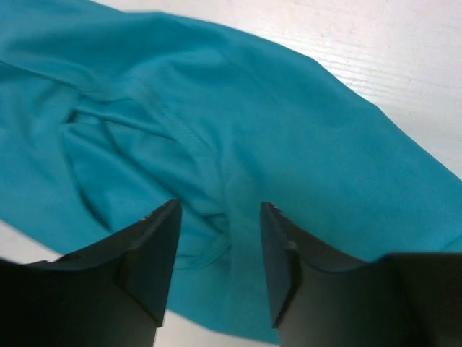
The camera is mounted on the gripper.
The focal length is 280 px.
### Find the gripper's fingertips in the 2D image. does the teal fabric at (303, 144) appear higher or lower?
Higher

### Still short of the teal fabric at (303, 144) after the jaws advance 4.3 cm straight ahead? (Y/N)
Y

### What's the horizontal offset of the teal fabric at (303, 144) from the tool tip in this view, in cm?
Right 5.9 cm

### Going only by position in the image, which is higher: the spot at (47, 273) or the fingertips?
The fingertips

